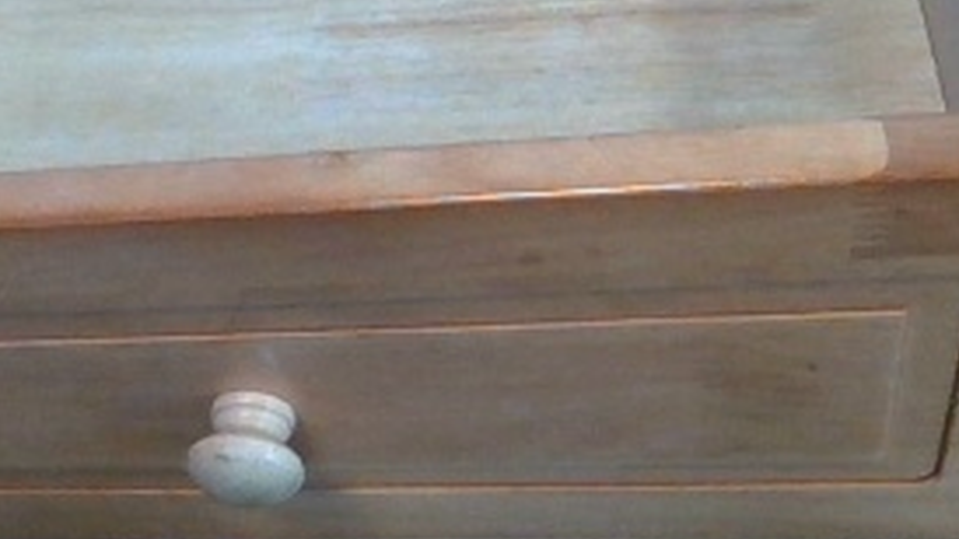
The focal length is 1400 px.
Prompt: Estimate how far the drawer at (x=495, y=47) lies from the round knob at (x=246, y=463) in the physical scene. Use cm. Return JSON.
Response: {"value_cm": 16.6}

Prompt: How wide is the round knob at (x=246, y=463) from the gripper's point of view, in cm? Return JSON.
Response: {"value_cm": 2.1}

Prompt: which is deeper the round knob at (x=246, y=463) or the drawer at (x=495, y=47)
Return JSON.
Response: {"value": "drawer"}

